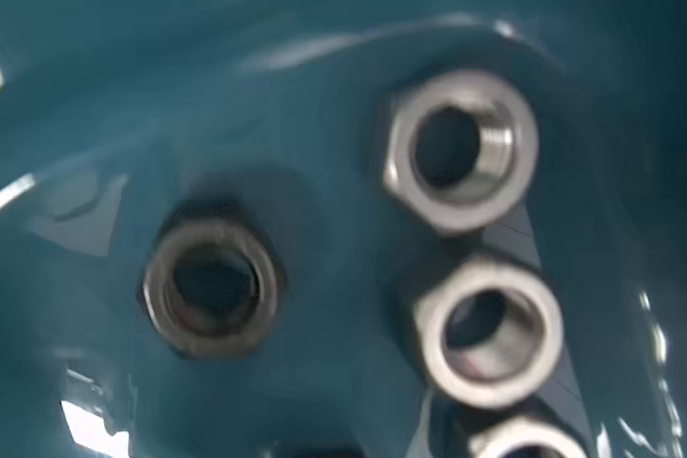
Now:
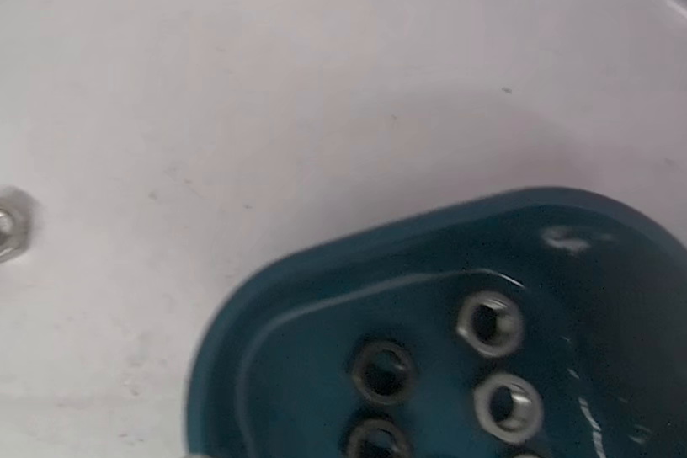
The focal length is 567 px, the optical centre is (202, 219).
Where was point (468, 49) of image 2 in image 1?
out of view
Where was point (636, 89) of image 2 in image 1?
out of view
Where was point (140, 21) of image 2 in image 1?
out of view
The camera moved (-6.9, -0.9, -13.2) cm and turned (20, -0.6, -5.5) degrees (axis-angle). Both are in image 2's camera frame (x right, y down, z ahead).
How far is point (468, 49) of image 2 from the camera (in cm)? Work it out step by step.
Match in image 1: out of view, so can't triangulate
Estimated depth ≈ 25.2 cm
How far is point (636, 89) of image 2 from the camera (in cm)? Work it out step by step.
Match in image 1: out of view, so can't triangulate
Estimated depth ≈ 24.3 cm
